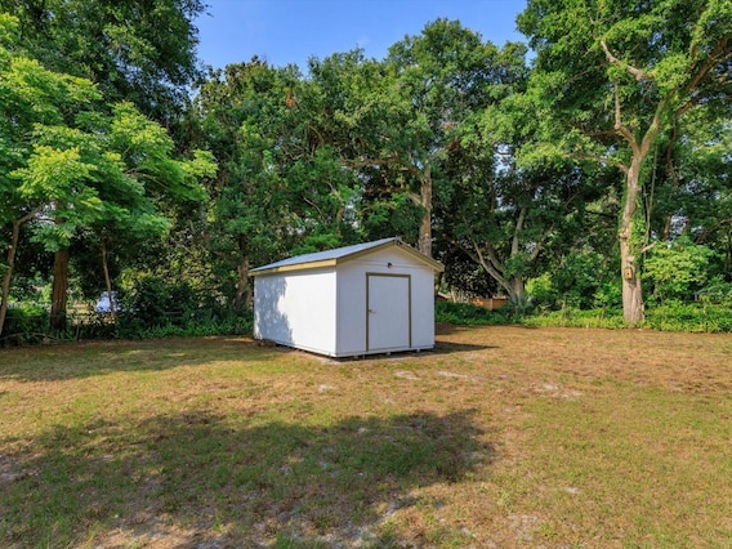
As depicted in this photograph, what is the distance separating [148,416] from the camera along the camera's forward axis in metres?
4.33

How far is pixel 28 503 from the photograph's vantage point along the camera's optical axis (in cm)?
257

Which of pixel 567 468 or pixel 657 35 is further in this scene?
pixel 657 35

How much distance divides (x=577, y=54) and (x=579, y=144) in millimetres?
2949

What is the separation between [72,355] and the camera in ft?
27.7

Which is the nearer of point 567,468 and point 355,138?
point 567,468

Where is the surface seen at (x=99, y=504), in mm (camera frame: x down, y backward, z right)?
(1474, -2560, -1704)

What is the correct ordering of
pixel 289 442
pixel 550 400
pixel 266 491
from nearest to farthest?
pixel 266 491
pixel 289 442
pixel 550 400

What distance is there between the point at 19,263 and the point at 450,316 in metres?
15.3

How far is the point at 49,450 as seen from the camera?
3421mm

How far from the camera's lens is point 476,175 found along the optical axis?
19.4 meters

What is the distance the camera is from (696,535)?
2.22 m

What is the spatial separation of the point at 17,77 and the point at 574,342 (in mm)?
13854

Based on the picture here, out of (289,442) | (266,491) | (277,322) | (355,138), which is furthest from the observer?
(355,138)

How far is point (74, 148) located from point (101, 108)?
4268 millimetres

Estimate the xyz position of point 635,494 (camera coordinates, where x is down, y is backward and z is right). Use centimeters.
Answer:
(148, -267, 182)

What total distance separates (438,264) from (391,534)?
22.9 ft

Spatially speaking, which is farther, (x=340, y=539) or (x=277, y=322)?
(x=277, y=322)

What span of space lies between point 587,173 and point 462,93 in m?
6.31

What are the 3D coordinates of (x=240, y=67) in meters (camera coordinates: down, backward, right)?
(-8.78, -16.93, -5.32)

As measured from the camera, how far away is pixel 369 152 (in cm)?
1714

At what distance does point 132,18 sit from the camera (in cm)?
1183

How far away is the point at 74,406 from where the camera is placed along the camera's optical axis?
4.66m
